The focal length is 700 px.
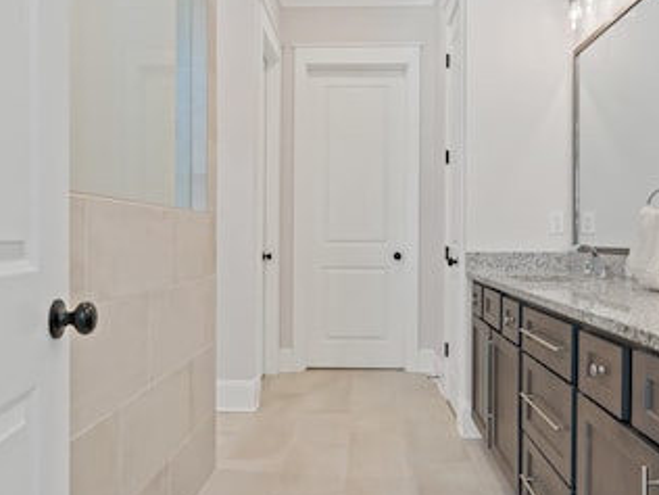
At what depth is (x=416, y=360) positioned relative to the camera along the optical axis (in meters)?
5.02

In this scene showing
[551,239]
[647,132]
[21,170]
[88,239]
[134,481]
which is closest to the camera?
[21,170]

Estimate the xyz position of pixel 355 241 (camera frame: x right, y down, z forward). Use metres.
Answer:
(0.19, -0.05, 5.08)

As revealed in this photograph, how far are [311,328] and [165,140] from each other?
2970mm

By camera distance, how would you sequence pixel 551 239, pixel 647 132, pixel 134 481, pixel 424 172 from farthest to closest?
1. pixel 424 172
2. pixel 551 239
3. pixel 647 132
4. pixel 134 481

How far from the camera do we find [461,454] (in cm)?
322

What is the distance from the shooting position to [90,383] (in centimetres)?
170

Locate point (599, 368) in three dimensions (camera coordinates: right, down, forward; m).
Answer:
(0.62, 0.28, 1.59)

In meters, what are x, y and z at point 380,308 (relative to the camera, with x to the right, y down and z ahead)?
(0.38, 0.44, 5.12)

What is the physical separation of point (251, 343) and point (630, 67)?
2427 mm

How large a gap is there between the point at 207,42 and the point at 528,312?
1615mm

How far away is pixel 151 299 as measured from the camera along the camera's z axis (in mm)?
2141

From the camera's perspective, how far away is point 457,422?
365 centimetres

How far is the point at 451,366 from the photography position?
13.3ft

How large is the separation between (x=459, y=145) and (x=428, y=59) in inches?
60.4

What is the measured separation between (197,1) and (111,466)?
5.59 feet

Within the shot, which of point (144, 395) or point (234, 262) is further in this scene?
point (234, 262)

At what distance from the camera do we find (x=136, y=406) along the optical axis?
2.03 m

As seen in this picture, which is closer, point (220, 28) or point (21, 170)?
point (21, 170)

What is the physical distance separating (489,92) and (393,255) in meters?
1.91

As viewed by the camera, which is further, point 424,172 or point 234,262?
point 424,172

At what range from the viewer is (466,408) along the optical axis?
11.5 feet

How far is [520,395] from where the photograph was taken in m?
2.41
